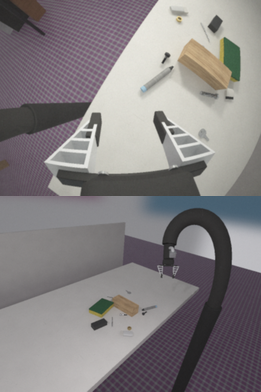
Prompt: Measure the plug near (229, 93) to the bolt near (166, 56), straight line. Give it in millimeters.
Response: 210

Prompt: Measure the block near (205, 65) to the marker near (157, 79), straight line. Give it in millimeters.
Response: 115

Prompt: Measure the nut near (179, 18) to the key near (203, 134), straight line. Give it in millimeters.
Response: 314

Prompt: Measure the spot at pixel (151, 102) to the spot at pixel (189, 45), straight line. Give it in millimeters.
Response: 152

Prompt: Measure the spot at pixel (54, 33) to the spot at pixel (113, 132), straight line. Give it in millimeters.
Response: 1563

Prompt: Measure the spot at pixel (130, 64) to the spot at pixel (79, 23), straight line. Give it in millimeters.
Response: 1358

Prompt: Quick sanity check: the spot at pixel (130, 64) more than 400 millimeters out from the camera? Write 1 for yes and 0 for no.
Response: 0

